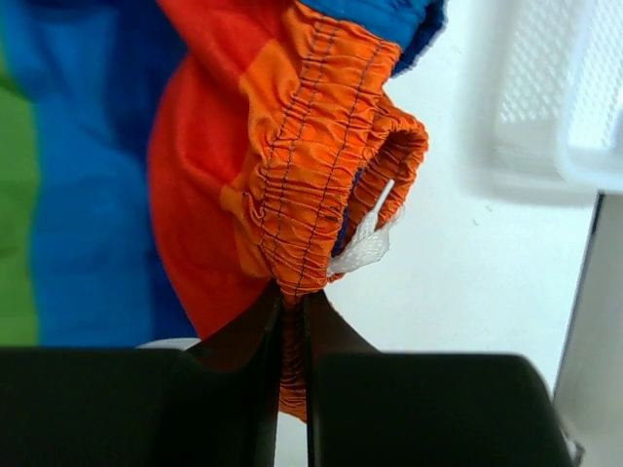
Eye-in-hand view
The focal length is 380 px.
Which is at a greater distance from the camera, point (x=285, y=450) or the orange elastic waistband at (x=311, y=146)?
Point (x=285, y=450)
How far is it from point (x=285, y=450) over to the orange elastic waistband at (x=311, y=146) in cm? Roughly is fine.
37 cm
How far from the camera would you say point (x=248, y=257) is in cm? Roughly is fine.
13 cm
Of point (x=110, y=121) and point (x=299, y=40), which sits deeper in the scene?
Point (x=110, y=121)
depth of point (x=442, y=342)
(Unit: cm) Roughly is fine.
44 cm
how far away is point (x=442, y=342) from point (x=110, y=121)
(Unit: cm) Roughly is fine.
39 cm
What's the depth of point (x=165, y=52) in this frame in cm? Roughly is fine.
22 cm
